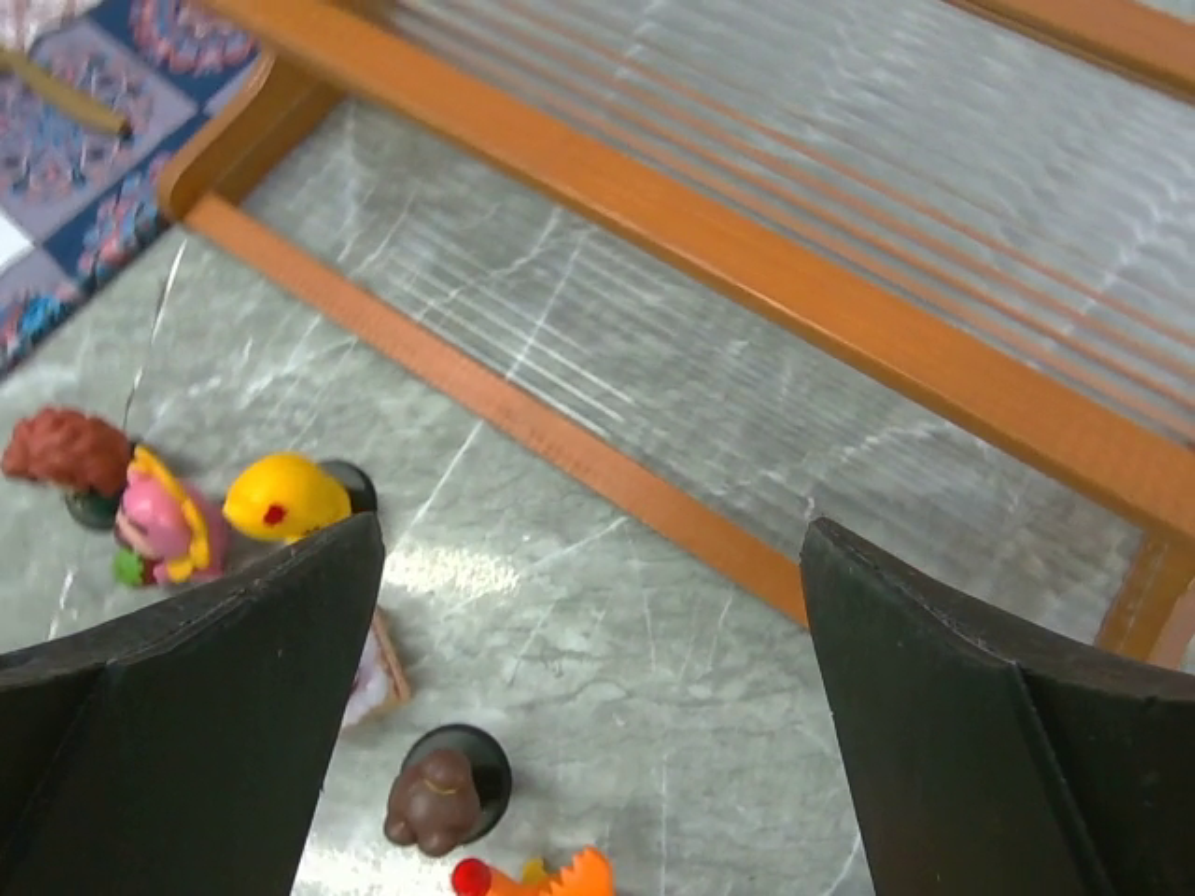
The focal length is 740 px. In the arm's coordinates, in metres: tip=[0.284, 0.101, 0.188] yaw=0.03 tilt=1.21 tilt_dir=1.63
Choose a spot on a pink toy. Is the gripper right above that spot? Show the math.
Pink toy: at (168, 521)
Going straight down, the gripper lands at: (637, 624)
Offset right in the image: about -0.185 m
Offset up in the image: about 0.035 m
Image right, in the arm's axes = (cos(yaw), sin(yaw)) = (cos(0.03), sin(0.03)) = (1.000, 0.030)
Image up, in the arm's axes = (-sin(yaw), cos(yaw)) = (-0.030, 1.000)
Move = offset right * image right + offset up * image up = -0.185 * (1.000, 0.030) + 0.035 * (-0.030, 1.000) = (-0.186, 0.029) m
Target = tip + move = (0.284, 0.101) + (-0.186, 0.029) = (0.098, 0.130) m
Distance to move = sqrt((-0.186)^2 + 0.029^2) = 0.188 m
Lined up (within 0.02 m)? 0.188 >= 0.02, so no
